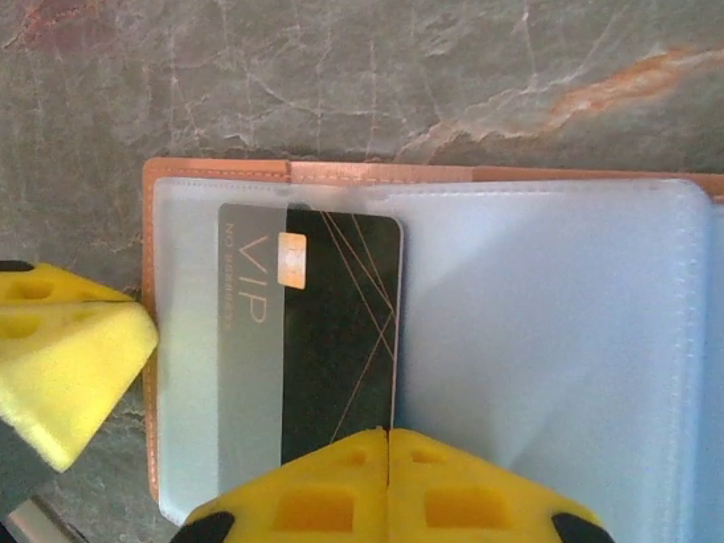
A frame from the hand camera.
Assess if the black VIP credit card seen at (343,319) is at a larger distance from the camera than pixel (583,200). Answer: Yes
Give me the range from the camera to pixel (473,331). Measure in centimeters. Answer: 8.8 cm
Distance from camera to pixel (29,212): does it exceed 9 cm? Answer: Yes
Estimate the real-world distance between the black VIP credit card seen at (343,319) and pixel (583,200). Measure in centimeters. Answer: 4.9 cm
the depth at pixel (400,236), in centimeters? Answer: 9.3 cm
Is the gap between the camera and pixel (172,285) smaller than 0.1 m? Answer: No
